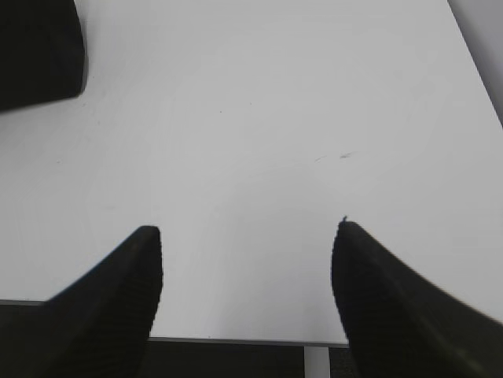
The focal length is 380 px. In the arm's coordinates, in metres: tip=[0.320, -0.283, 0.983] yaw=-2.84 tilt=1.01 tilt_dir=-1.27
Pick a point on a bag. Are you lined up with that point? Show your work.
Bag: at (35, 51)
Spot straight below the gripper: (247, 359)
Offset right in the image: about -0.206 m
Offset up in the image: about 0.274 m
Image right, in the arm's axes = (cos(yaw), sin(yaw)) = (cos(-2.84), sin(-2.84)) = (-0.955, -0.297)
Image up, in the arm's axes = (-sin(yaw), cos(yaw)) = (0.297, -0.955)
Move = offset right * image right + offset up * image up = -0.206 * (-0.955, -0.297) + 0.274 * (0.297, -0.955) = (0.278, -0.200) m
Target = tip + move = (0.320, -0.283) + (0.278, -0.200) = (0.598, -0.483) m
Distance to move = sqrt(0.278^2 + (-0.200)^2) = 0.342 m
Lined up (within 0.02 m)? 0.342 >= 0.02, so no
